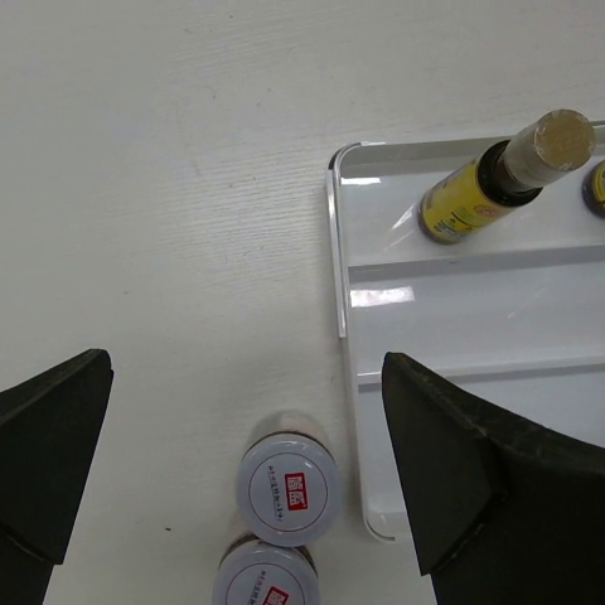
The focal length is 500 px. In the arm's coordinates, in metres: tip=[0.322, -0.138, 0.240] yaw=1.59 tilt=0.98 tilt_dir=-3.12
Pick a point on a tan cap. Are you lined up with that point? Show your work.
Tan cap: at (557, 144)
Spot straight below the gripper: (260, 358)
Gap right in the image: about 0.135 m
Gap up in the image: about 0.094 m
Image right, in the arm's axes = (cos(yaw), sin(yaw)) = (cos(1.59), sin(1.59)) = (-0.019, 1.000)
Image up, in the arm's axes = (-sin(yaw), cos(yaw)) = (-1.000, -0.019)
Move = gap right * image right + gap up * image up = 0.135 * (-0.019, 1.000) + 0.094 * (-1.000, -0.019) = (-0.097, 0.133) m
Goal = tip + move = (0.322, -0.138) + (-0.097, 0.133) = (0.225, -0.005) m
Distance to move = sqrt((-0.097)^2 + 0.133^2) = 0.165 m
Lined up (within 0.02 m)? 0.165 >= 0.02, so no
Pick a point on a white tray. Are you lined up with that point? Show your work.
White tray: at (543, 314)
Spot straight below the gripper: (260, 358)
Gap right in the image: about 0.210 m
Gap up in the image: about 0.032 m
Image right, in the arm's axes = (cos(yaw), sin(yaw)) = (cos(1.59), sin(1.59)) = (-0.019, 1.000)
Image up, in the arm's axes = (-sin(yaw), cos(yaw)) = (-1.000, -0.019)
Move = gap right * image right + gap up * image up = 0.210 * (-0.019, 1.000) + 0.032 * (-1.000, -0.019) = (-0.036, 0.209) m
Goal = tip + move = (0.322, -0.138) + (-0.036, 0.209) = (0.286, 0.071) m
Distance to move = sqrt((-0.036)^2 + 0.209^2) = 0.212 m
Lined up (within 0.02 m)? 0.212 >= 0.02, so no
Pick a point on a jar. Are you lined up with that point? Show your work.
Jar: at (289, 478)
Spot straight below the gripper: (260, 358)
Gap right in the image: about 0.019 m
Gap up in the image: about -0.066 m
Image right, in the arm's axes = (cos(yaw), sin(yaw)) = (cos(1.59), sin(1.59)) = (-0.019, 1.000)
Image up, in the arm's axes = (-sin(yaw), cos(yaw)) = (-1.000, -0.019)
Move = gap right * image right + gap up * image up = 0.019 * (-0.019, 1.000) + (-0.066) * (-1.000, -0.019) = (0.066, 0.020) m
Goal = tip + move = (0.322, -0.138) + (0.066, 0.020) = (0.388, -0.118) m
Distance to move = sqrt(0.066^2 + 0.020^2) = 0.069 m
Lined up (within 0.02 m)? 0.069 >= 0.02, so no
